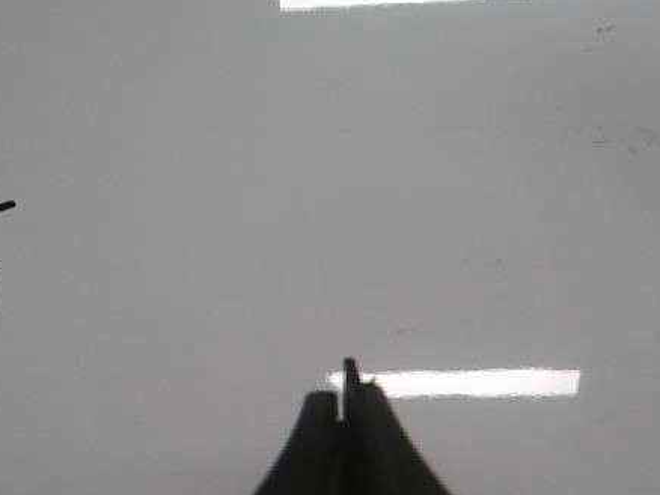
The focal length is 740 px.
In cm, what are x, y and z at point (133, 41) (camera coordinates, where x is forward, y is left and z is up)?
(38.4, 10.1, 10.6)

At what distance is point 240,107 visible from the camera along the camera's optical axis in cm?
37.0

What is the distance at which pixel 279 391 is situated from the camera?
1.100 feet

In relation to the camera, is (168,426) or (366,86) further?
(366,86)

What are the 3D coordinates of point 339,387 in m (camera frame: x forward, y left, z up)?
(0.334, -0.004, -0.063)

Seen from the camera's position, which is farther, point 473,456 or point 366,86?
point 366,86

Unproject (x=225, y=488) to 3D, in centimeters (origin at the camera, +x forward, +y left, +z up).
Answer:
(32.8, 4.6, -10.6)

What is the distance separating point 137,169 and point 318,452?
0.299 meters

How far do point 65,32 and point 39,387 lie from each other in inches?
7.15

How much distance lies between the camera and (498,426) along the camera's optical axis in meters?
0.323

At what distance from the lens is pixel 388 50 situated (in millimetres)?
370

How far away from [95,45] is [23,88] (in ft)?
0.140

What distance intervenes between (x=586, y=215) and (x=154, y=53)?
0.228 m

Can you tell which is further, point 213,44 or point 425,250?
point 213,44

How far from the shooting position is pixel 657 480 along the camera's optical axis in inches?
12.26

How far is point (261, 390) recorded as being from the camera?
336 mm

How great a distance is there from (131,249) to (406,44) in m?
0.168

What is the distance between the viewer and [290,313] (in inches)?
13.52

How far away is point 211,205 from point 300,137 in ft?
0.179

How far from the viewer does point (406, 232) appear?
34.7 centimetres

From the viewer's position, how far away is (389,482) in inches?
3.32
